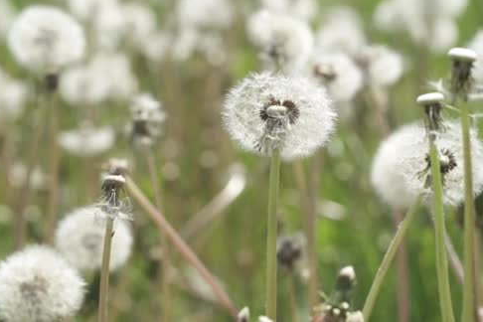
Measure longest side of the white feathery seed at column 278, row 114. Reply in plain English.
I'd say 0.043 m.
